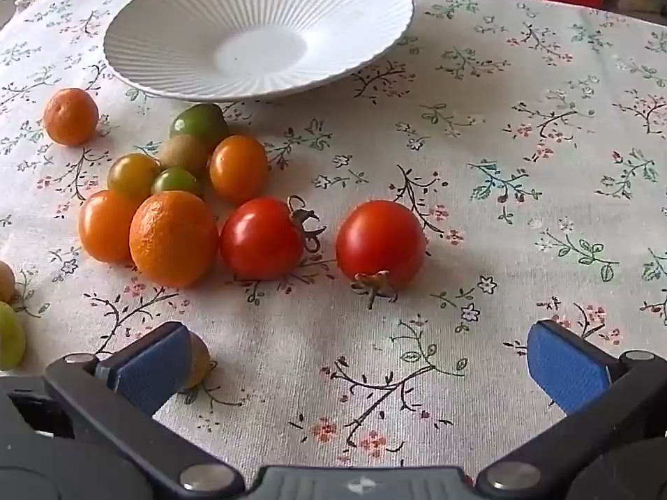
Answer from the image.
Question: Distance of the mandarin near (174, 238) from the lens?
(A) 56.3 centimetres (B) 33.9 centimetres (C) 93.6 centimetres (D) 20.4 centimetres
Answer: D

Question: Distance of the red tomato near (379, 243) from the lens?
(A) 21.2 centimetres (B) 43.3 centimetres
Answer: A

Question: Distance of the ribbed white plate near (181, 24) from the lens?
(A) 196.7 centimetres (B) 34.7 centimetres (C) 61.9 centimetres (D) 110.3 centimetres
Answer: B

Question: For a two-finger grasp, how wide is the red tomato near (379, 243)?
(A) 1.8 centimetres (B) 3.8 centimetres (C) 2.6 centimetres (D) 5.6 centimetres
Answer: B

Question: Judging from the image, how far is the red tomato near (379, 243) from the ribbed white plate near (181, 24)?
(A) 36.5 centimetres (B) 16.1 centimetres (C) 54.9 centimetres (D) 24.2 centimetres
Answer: D

